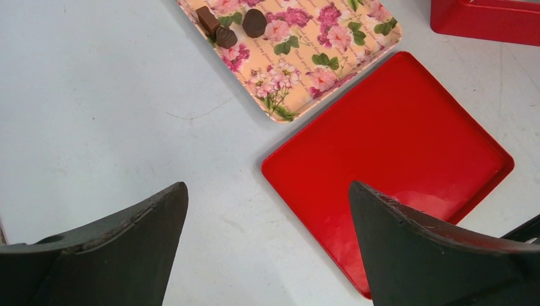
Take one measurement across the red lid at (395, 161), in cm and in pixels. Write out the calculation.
Actual span: about 24.9 cm
Edges: (311, 232), (461, 107)
Span in pixels = sqrt((461 - 311)^2 + (232 - 107)^2) = 195 px
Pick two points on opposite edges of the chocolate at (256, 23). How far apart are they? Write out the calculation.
Actual span: about 3.0 cm
Edges: (243, 19), (265, 27)
Span in pixels = sqrt((265 - 243)^2 + (27 - 19)^2) = 23 px
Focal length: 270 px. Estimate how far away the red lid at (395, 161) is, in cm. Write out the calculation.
Depth = focal length * actual span / span in pixels = 270 * 24.9 / 195 = 34.5 cm
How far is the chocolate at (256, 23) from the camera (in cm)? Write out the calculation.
Depth = focal length * actual span / span in pixels = 270 * 3.0 / 23 = 35.2 cm
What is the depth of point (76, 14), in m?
0.375
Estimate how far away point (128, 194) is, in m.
0.331
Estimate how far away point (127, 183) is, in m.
0.334
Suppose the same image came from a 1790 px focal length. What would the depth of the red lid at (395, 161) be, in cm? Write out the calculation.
Depth = focal length * actual span / span in pixels = 1790 * 24.9 / 195 = 228.6 cm
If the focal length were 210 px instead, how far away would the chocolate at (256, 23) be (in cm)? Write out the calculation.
Depth = focal length * actual span / span in pixels = 210 * 3.0 / 23 = 27.4 cm
